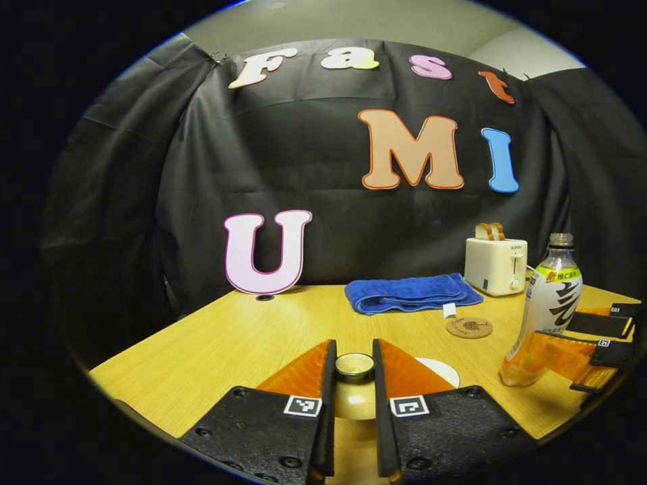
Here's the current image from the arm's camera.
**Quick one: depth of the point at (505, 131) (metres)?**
0.512 metres.

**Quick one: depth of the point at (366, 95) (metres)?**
0.596 metres.

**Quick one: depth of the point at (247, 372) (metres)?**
0.235 metres.

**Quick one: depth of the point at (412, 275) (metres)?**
0.667 metres.

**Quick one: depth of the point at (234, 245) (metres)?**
0.703 metres.

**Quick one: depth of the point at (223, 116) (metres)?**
0.664 metres.

